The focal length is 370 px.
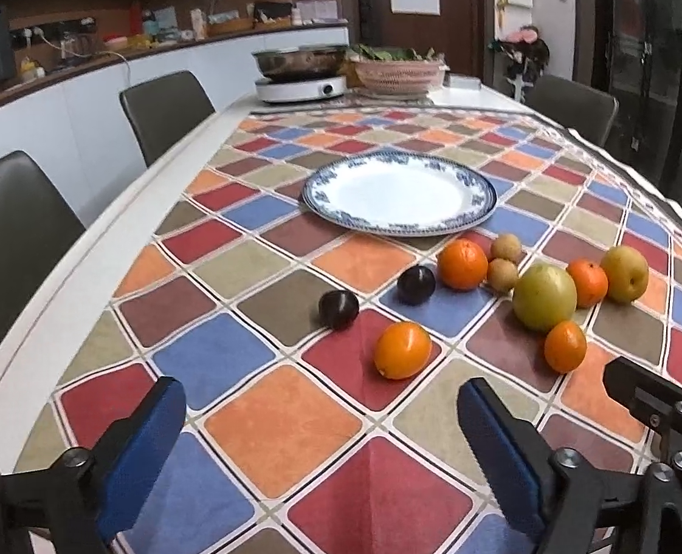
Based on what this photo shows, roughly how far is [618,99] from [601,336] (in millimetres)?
1961

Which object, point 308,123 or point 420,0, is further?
point 420,0

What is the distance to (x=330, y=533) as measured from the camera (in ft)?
0.48

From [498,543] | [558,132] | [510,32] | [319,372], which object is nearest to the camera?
[498,543]

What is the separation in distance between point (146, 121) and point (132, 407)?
0.86m

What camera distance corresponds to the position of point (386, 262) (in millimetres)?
315

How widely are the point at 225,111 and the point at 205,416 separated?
91.8cm

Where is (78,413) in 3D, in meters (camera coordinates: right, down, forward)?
(-0.171, 0.090, 0.188)

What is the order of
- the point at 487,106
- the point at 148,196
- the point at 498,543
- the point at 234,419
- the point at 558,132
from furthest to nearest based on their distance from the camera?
the point at 487,106, the point at 558,132, the point at 148,196, the point at 234,419, the point at 498,543

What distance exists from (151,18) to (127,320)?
244.1 cm

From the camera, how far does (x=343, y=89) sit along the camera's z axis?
2.941 ft

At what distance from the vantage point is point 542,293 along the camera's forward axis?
22.3 cm

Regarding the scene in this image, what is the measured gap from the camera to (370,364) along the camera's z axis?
0.23 metres

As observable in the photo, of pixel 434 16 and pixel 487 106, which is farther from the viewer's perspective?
pixel 434 16

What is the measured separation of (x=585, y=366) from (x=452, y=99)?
2.920 ft

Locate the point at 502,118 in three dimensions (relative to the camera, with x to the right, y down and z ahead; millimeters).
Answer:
(375, -362, 747)

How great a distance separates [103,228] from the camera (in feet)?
1.32

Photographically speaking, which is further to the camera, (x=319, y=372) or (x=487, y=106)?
(x=487, y=106)

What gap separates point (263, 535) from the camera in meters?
0.14

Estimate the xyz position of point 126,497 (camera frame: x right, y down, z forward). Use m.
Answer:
(-0.047, 0.049, 0.062)

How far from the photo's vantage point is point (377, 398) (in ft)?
0.68

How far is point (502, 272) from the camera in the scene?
265mm

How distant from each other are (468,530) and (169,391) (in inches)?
5.84
